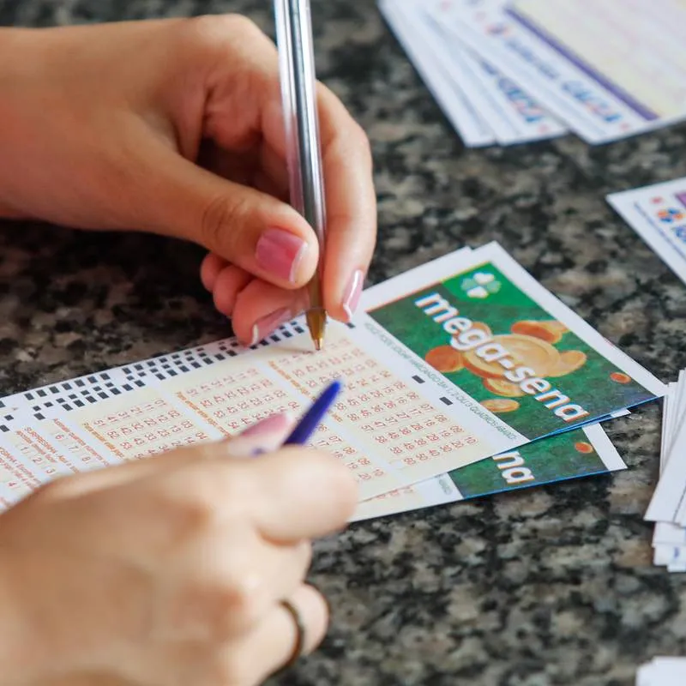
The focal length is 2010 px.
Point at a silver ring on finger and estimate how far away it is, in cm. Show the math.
Position in the image: (297, 635)
Edge pixels: (294, 604), (294, 664)
Size in the image = 664 - 604 = 60 px
Physical size ≈ 1.6 cm
Depth = focal length * physical size / size in the image = 2010 * 1.6 / 60 = 53.6 cm
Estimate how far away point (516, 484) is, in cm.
62.1
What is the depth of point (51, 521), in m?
0.521
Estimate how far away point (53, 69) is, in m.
0.725
